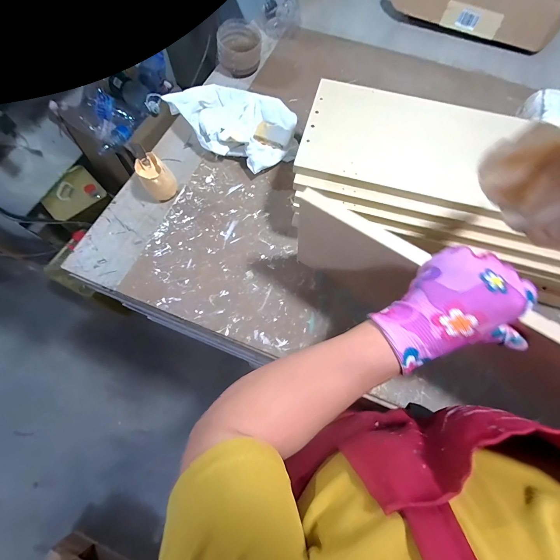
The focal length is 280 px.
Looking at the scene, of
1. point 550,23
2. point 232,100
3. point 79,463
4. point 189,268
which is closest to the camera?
point 189,268

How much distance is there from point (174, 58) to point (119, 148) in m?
0.878

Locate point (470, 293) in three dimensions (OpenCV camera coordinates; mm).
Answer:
(164, 12, 237)

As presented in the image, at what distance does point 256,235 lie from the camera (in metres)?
0.508

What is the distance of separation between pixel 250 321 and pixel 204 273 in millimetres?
118

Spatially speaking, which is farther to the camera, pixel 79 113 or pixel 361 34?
pixel 79 113

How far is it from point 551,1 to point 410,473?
3.612ft

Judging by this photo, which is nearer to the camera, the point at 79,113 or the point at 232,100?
the point at 232,100

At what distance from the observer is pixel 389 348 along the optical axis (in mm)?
240

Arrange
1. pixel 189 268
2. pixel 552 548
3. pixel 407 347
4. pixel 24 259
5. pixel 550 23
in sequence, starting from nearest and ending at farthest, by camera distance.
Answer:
pixel 552 548 → pixel 407 347 → pixel 189 268 → pixel 550 23 → pixel 24 259

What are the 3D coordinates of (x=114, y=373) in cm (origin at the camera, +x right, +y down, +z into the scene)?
(-77.7, 44.0, 129.7)

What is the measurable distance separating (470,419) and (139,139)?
1405 millimetres

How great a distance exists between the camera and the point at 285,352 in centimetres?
43.2

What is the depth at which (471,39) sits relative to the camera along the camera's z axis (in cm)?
73.1

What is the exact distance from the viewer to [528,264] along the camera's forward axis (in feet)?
1.310

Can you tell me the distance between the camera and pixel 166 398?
51.39 inches

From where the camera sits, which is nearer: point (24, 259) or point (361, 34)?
point (361, 34)

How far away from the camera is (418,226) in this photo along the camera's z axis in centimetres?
40.2

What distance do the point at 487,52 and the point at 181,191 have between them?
0.872 metres

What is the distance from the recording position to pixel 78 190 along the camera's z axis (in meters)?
1.328

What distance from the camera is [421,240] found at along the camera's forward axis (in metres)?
0.411

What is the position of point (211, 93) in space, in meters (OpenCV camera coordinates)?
(-0.155, -0.420, 0.621)

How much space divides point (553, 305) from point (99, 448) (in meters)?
1.621
